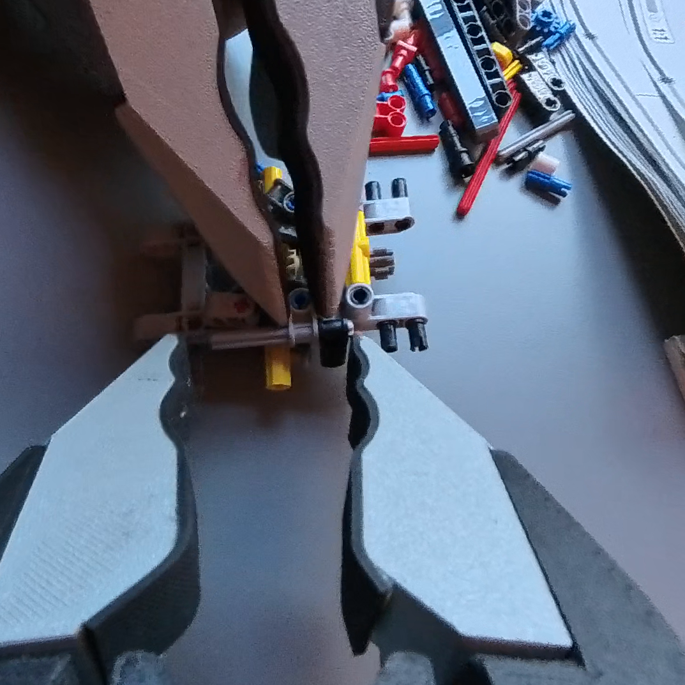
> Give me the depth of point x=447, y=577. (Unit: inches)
around 2.8 in
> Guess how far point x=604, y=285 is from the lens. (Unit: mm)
around 201 mm
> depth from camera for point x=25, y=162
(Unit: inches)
around 6.8 in
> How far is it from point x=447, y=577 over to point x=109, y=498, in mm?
around 52 mm
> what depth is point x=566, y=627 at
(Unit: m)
around 0.066 m
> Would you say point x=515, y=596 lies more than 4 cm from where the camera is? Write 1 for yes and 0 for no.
1
